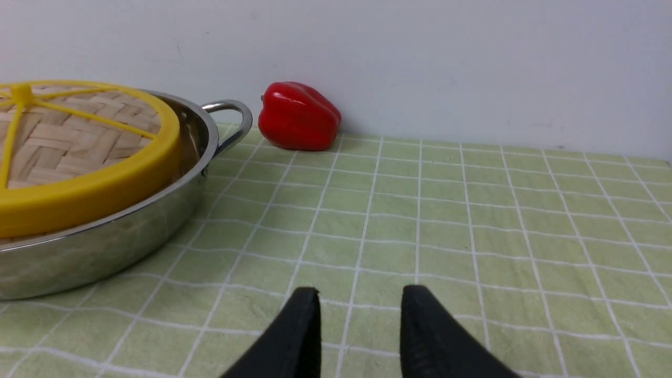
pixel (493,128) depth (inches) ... 21.7
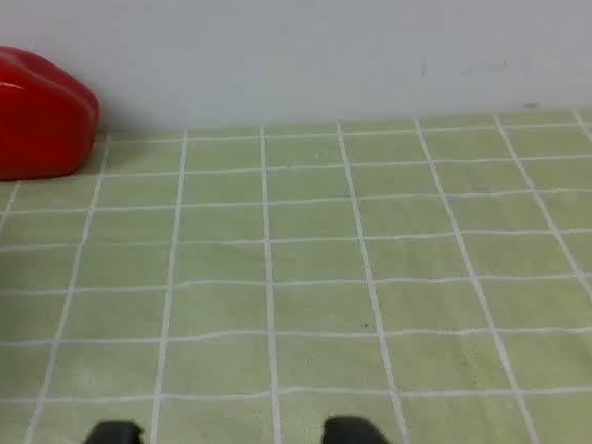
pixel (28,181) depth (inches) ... 21.0
